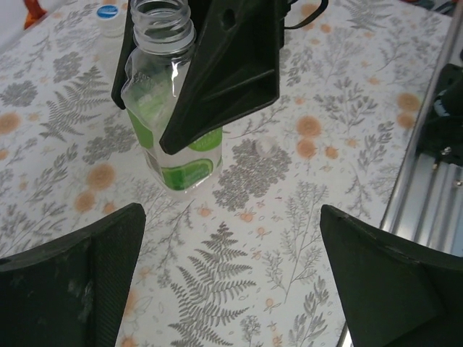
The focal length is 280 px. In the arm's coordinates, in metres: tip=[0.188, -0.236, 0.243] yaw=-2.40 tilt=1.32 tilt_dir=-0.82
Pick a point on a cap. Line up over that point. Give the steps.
Cap: at (110, 16)
Where the gripper would land: (235, 269)
Gap right in the picture ≈ -0.141 m
Gap up in the picture ≈ 0.253 m
Picture right, in the arm's axes = (cos(yaw), sin(yaw)) = (cos(-2.40), sin(-2.40)) = (-0.737, -0.675)
Picture up, in the arm's axes = (-sin(yaw), cos(yaw)) = (0.675, -0.737)
Move = gap right × picture right + gap up × picture up = -0.141 × (-0.737, -0.675) + 0.253 × (0.675, -0.737) = (0.275, -0.091) m
New position = tip + move = (0.188, -0.236) + (0.275, -0.091) = (0.463, -0.327) m
Distance to move = √(0.275² + (-0.091)²) = 0.290 m
Already lined up (within 0.02 m)? 0.290 ≥ 0.02, so no
